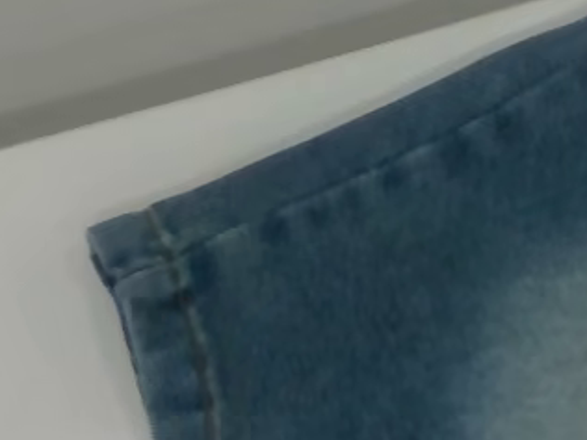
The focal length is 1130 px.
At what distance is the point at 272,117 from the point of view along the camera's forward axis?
0.340 m

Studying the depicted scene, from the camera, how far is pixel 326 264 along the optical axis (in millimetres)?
310

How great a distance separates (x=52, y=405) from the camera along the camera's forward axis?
0.313 meters

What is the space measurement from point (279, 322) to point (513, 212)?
70 millimetres

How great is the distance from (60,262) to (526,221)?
13.1 centimetres

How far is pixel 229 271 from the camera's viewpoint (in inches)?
12.37

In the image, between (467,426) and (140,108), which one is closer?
(467,426)

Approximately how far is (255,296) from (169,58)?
0.113m

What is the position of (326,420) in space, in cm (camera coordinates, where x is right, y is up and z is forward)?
(0.8, -5.3, 29.6)

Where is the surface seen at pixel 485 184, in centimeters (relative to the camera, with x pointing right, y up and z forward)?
(5.3, 1.0, 31.2)

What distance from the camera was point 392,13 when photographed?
384mm

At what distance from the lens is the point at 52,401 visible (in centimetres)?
31.4

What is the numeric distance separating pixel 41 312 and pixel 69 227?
1.02 inches

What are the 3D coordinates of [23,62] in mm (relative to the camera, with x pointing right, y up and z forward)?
(-87, 51, 386)

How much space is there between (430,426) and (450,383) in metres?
0.012

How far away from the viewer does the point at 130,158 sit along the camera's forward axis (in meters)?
0.339

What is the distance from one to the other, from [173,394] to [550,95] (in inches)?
5.26

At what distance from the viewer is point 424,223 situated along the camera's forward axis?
0.311 metres

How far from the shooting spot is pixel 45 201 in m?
0.337
